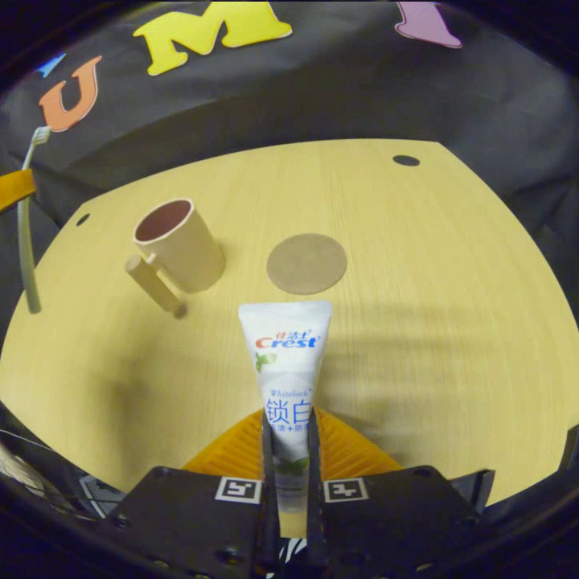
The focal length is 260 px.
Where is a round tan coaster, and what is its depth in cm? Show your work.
Location: (306, 264)
Opposite edges: (269, 276), (344, 251)
Span in pixels = √((344 - 269)² + (276 - 251)²) = 79 px
True span ≈ 9.4 cm
Depth = focal length · true span / span in pixels = 260 · 9.4 / 79 = 30.9 cm
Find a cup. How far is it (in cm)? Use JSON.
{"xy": [174, 240], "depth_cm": 21.0}
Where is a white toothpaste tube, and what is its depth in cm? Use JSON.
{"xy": [285, 326], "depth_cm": 11.7}
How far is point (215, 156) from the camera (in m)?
0.56
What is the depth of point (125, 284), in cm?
32.0
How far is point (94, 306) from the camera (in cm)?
31.6
